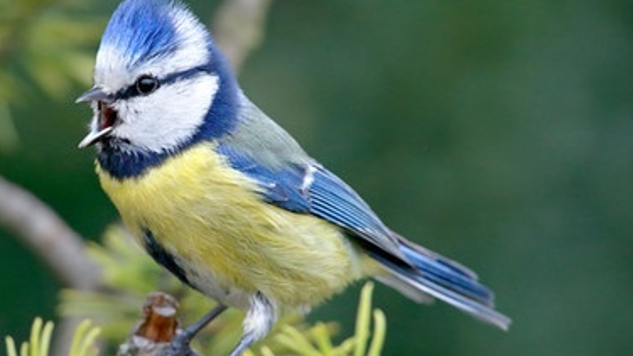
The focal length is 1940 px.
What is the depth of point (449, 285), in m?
0.454
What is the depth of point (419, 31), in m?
0.542
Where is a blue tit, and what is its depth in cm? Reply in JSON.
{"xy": [237, 183], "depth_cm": 40.8}
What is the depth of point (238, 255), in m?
0.402
